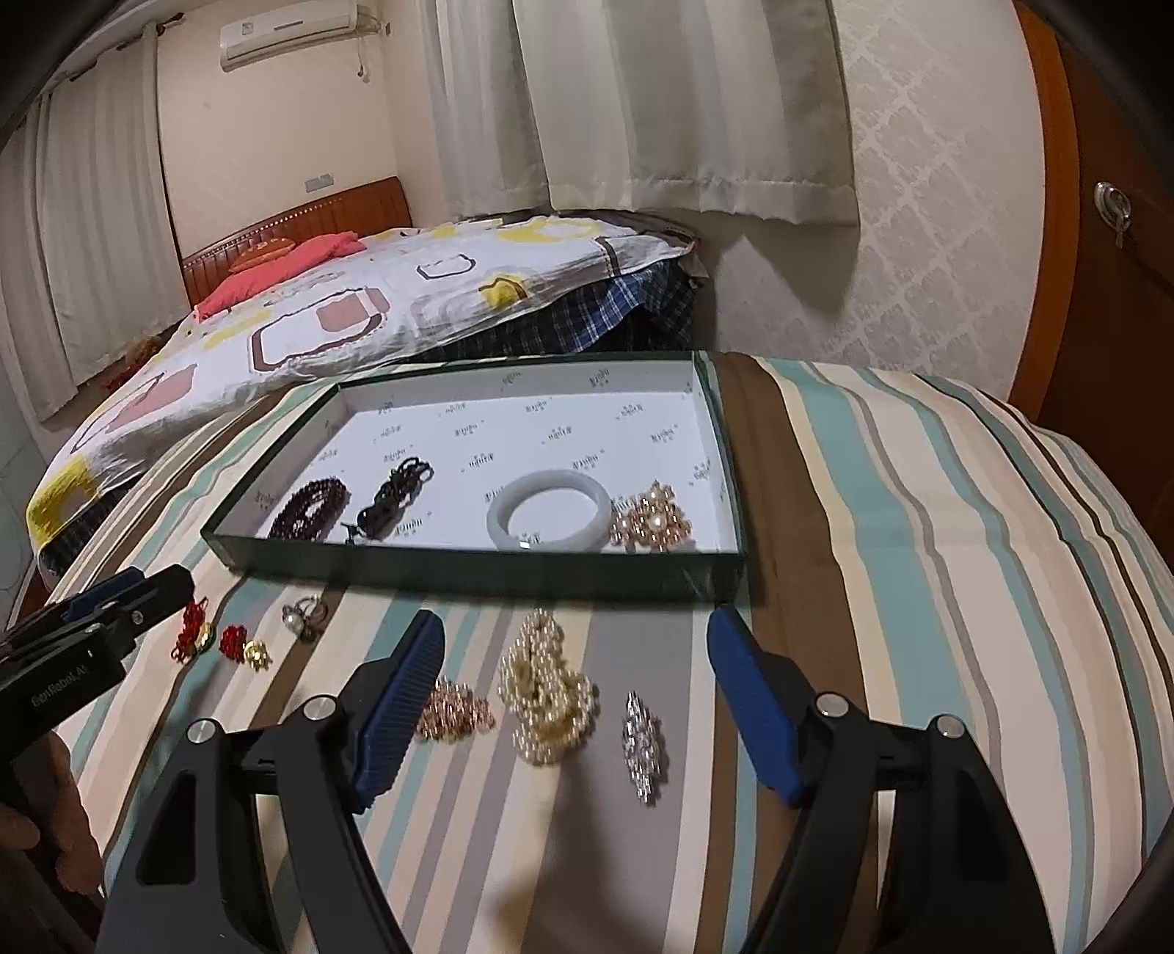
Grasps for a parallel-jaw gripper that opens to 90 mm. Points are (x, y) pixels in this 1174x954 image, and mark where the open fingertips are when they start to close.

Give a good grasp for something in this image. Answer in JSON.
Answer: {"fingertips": [[360, 542], [427, 457]]}

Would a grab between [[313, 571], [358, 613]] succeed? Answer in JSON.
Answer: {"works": false, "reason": "misses"}

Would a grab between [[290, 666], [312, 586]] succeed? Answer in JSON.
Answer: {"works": false, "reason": "blocked"}

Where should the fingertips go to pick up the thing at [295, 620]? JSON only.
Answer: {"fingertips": [[292, 652], [307, 604]]}

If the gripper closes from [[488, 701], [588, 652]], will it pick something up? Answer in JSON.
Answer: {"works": true}

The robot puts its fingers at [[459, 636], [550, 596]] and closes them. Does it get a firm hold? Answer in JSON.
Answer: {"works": false, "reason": "misses"}

